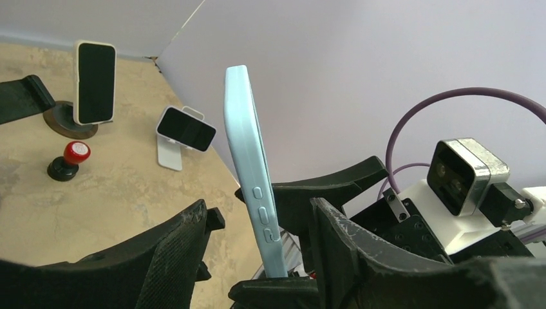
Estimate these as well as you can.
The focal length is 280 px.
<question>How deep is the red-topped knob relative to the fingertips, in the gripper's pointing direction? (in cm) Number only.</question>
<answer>22.3</answer>
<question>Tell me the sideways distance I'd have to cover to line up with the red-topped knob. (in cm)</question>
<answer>left 31.7</answer>
